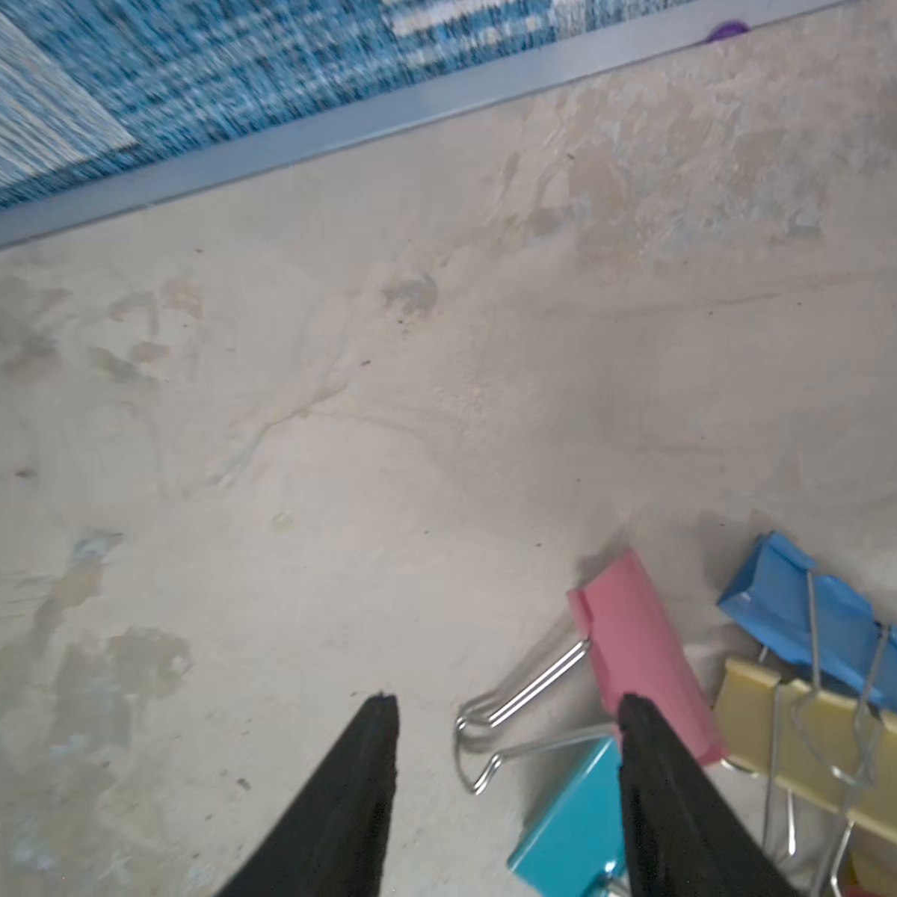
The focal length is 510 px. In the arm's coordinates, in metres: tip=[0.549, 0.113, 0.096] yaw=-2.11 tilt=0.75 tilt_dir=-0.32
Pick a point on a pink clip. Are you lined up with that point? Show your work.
Pink clip: at (644, 660)
Where the gripper would land if lowered vertically: (552, 674)
Offset right in the picture ≈ 0.028 m
Offset up in the picture ≈ 0.008 m
Picture right, in the arm's axes = (cos(yaw), sin(yaw)) = (cos(-2.11), sin(-2.11)) = (-0.513, -0.858)
Picture up, in the arm's axes = (-sin(yaw), cos(yaw)) = (0.858, -0.513)
Move = offset right × picture right + offset up × picture up = 0.028 × (-0.513, -0.858) + 0.008 × (0.858, -0.513) = (-0.007, -0.028) m
Goal = tip + move = (0.549, 0.113) + (-0.007, -0.028) = (0.542, 0.085) m
Length of the move = √((-0.007)² + (-0.028)²) = 0.029 m
Lined up (within 0.02 m)? 0.029 ≥ 0.02, so no
